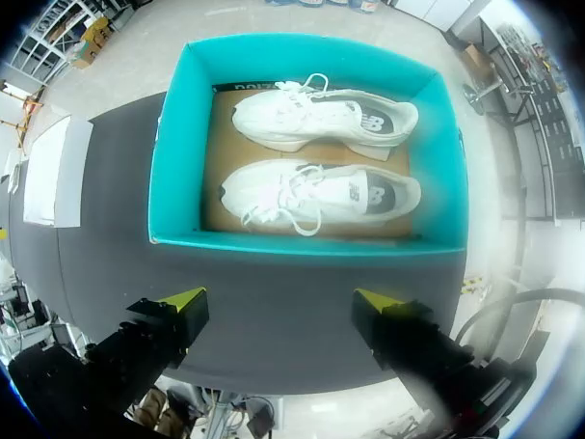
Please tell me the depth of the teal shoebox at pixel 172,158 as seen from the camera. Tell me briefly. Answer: Close to 21.8 cm.
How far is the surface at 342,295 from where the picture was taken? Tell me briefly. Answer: Roughly 35.5 cm from the viewpoint.
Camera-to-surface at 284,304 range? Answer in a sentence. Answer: The depth is 35.0 cm.
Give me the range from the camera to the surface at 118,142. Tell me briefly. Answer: 32.4 cm from the camera.
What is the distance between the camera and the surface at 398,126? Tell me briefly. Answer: Maybe 28.5 cm.
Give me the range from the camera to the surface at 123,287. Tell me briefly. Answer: About 33.1 cm from the camera.
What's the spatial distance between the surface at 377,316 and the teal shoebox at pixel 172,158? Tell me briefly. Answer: approx 26.5 cm
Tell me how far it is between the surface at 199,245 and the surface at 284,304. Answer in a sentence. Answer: I'd say 22.3 cm.
